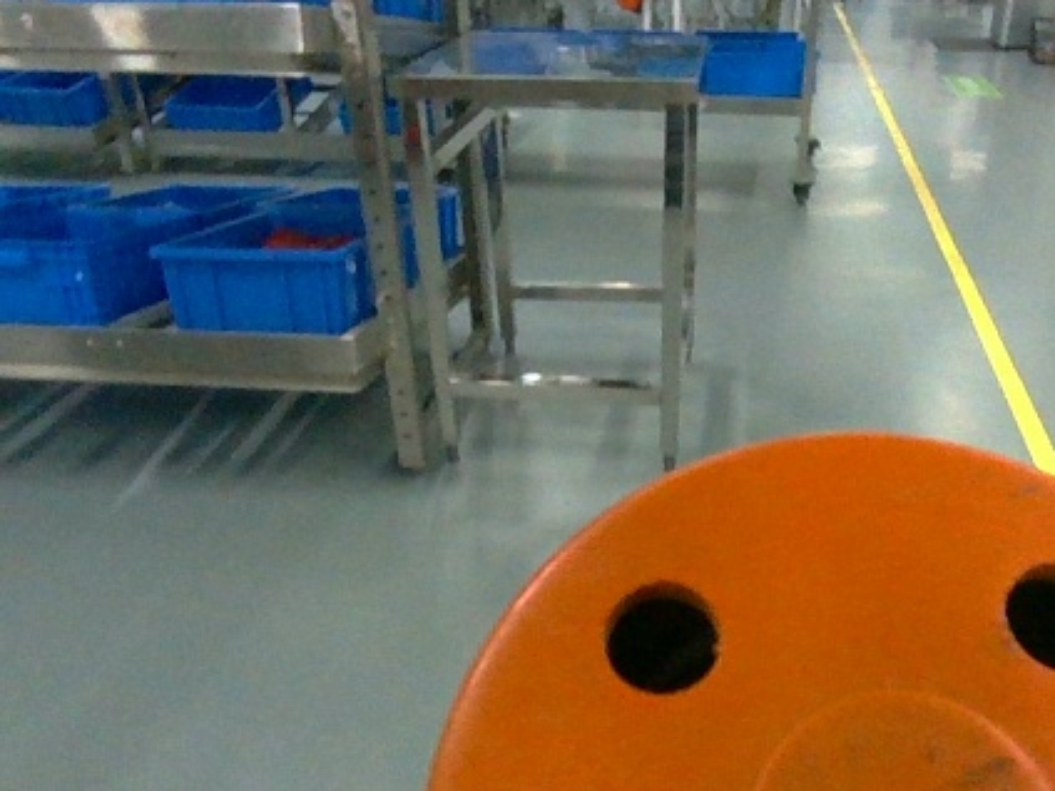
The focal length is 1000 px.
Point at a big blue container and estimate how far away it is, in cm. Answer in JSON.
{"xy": [230, 284], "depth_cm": 180.3}
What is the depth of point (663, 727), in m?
0.078
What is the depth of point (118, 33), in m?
1.535
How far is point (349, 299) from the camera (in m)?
1.834
